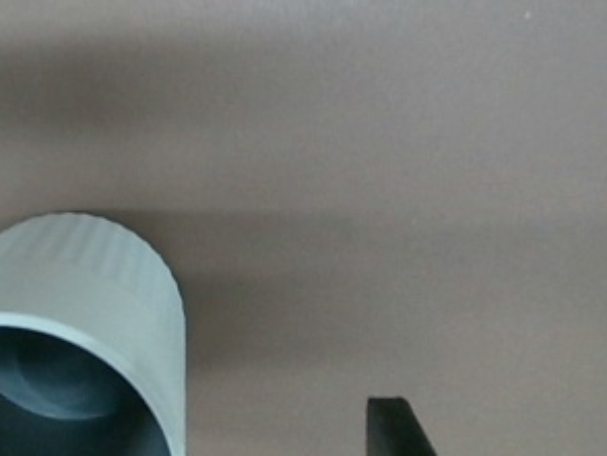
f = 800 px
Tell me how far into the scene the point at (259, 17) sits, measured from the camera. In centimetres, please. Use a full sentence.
The depth of the point at (259, 17) is 25 centimeters.

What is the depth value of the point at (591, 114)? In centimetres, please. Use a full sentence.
The camera's distance to the point at (591, 114) comes out to 27 centimeters.

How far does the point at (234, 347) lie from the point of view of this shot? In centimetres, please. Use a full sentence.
Relative to the camera, the point at (234, 347) sits at a depth of 28 centimeters.

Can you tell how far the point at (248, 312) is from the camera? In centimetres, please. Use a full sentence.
The z-distance from the camera to the point at (248, 312) is 27 centimeters.

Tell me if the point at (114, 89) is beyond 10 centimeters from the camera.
Yep

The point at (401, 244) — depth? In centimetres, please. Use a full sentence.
Along the camera's viewing axis, the point at (401, 244) is 27 centimeters out.

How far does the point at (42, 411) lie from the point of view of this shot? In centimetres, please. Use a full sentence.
In camera coordinates, the point at (42, 411) has a depth of 27 centimeters.

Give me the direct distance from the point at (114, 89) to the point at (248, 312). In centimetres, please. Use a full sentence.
Measured in 3D, the distance from the point at (114, 89) to the point at (248, 312) is 9 centimeters.

